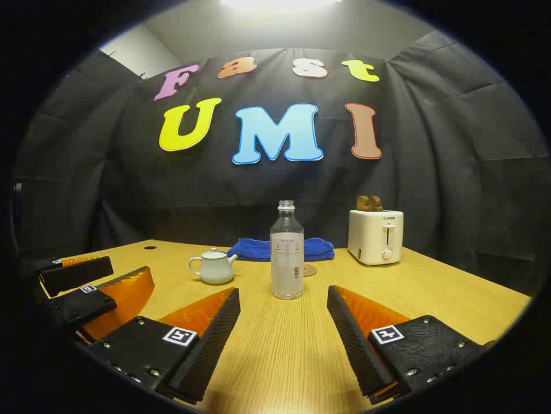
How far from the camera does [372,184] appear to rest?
0.651 m

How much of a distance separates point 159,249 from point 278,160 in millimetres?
619

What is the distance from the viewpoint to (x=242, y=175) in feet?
2.237

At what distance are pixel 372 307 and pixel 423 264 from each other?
0.465 meters

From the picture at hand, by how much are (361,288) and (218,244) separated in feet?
1.910

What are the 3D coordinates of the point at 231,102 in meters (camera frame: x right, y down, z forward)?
(-0.207, -0.542, 0.688)

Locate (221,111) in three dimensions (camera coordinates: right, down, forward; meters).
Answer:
(-0.246, -0.482, 0.689)

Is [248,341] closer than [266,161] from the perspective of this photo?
Yes

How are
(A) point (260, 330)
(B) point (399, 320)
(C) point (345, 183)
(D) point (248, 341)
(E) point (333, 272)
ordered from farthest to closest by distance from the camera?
(C) point (345, 183)
(E) point (333, 272)
(A) point (260, 330)
(D) point (248, 341)
(B) point (399, 320)

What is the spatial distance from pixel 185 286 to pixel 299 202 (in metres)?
0.495

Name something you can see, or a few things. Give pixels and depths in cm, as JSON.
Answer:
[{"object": "small white teapot", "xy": [213, 267], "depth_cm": 35.6}, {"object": "blue cloth", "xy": [253, 250], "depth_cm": 56.6}, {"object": "round coaster", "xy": [310, 269], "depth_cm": 44.5}, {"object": "white toaster", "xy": [376, 236], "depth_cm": 41.2}]

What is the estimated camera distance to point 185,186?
0.702 m

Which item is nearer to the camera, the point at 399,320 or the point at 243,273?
the point at 399,320

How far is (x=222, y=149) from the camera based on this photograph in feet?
2.253

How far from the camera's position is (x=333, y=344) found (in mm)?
162

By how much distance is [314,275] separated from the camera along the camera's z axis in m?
0.415

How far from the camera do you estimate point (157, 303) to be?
0.241m

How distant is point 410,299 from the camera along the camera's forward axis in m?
0.229
